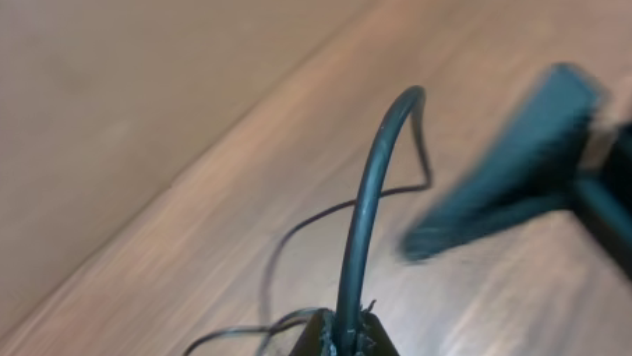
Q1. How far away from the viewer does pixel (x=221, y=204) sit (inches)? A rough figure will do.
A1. 22 in

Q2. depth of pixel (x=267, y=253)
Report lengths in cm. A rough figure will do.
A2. 51 cm

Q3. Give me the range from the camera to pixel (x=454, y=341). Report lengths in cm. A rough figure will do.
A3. 42 cm

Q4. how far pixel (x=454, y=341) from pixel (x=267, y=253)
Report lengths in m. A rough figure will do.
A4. 0.22 m

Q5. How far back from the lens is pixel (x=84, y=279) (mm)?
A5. 540 mm

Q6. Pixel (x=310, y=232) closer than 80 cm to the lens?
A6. yes

